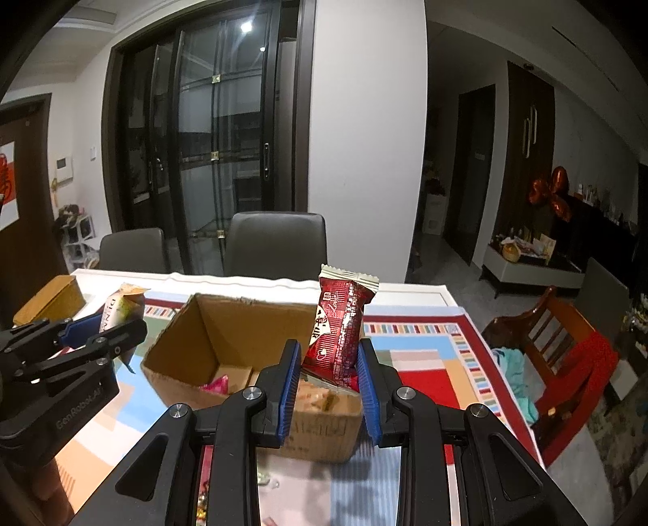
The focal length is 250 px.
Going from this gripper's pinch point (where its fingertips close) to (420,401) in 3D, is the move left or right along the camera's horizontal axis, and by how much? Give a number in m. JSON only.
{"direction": "right", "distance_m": 0.028}

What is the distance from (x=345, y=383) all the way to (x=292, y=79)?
4.916ft

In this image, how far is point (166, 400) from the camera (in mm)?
220

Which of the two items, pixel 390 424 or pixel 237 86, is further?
pixel 237 86

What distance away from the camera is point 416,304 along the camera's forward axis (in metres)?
0.593

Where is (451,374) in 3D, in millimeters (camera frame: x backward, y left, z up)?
(-392, -226, -174)

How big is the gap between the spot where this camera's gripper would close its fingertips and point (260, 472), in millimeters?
251

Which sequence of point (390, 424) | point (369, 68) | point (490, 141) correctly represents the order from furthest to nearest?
1. point (490, 141)
2. point (369, 68)
3. point (390, 424)

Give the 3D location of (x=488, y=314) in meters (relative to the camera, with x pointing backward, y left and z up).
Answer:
(-1.742, -1.324, -0.299)

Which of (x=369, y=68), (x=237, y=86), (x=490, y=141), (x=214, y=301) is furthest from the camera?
(x=490, y=141)

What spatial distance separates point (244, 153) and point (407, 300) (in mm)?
1238

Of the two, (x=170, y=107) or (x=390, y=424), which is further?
(x=170, y=107)

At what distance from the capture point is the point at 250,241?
895mm

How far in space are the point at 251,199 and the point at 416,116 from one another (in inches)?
41.76

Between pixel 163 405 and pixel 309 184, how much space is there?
1.187 meters

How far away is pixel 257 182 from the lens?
1363mm

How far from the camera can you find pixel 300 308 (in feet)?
1.031

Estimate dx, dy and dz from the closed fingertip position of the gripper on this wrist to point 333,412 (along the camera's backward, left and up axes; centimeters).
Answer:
(-5.4, -0.3, -7.3)

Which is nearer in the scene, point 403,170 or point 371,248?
point 403,170

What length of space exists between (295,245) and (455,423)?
0.857 m

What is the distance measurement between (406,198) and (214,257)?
4.296ft

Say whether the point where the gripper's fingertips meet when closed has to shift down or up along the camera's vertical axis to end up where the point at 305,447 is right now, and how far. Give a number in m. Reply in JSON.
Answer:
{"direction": "down", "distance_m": 0.148}

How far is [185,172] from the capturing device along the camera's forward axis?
1.327 metres

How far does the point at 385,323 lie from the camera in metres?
0.529

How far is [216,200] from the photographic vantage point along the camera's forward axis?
55.99 inches

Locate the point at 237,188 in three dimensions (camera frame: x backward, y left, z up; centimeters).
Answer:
(-138.3, 55.1, 54.7)

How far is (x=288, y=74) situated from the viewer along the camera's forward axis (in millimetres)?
1036
